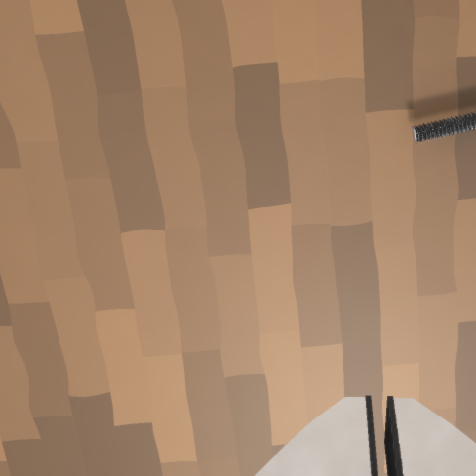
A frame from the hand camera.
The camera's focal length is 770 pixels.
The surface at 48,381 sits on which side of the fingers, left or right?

left

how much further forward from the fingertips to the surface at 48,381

12.6 cm

